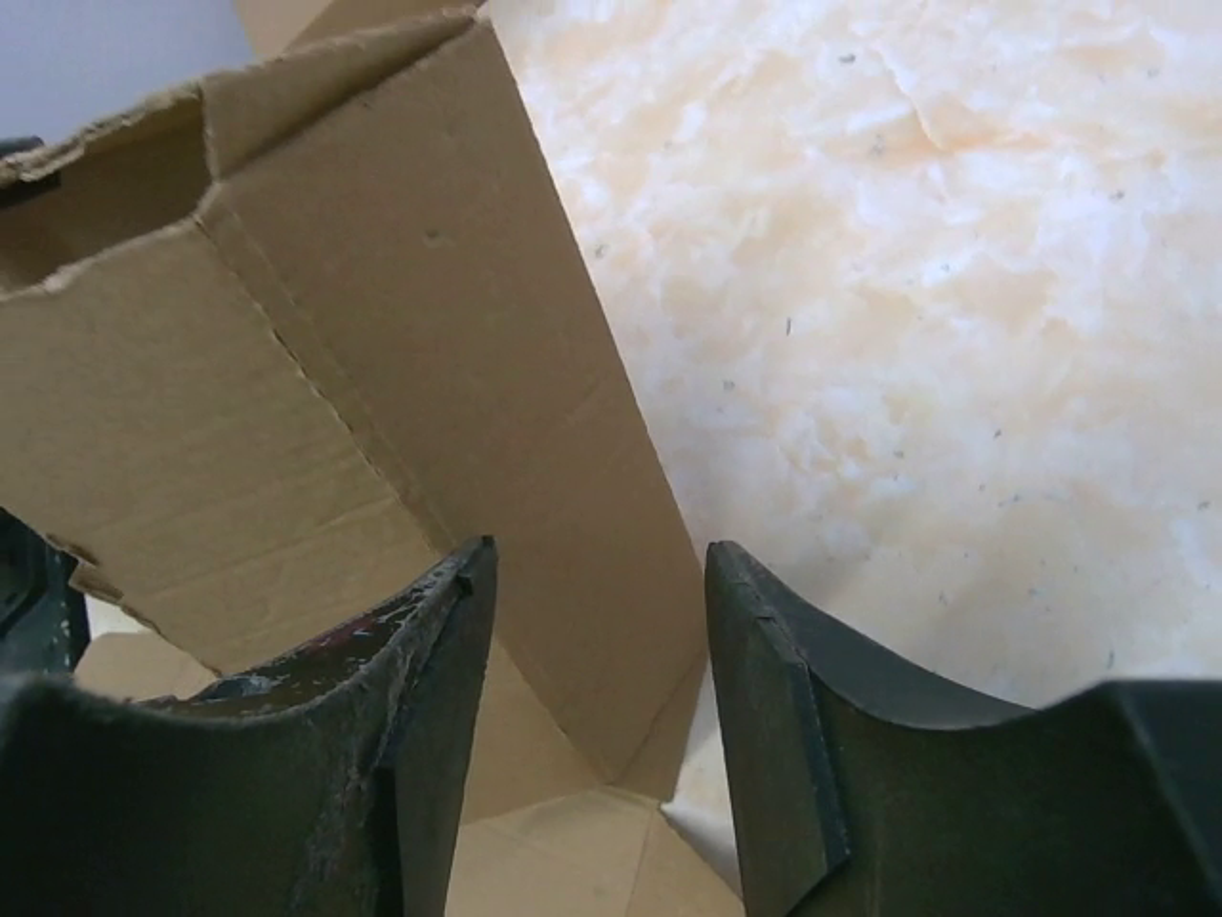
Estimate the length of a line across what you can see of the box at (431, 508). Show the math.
Real span: about 12.8 cm
Endpoints: (141, 620), (644, 428)
Span in pixels = sqrt((644 - 141)^2 + (620 - 428)^2) = 538 px
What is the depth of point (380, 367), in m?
0.128
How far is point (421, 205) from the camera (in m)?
0.126
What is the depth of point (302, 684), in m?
0.075
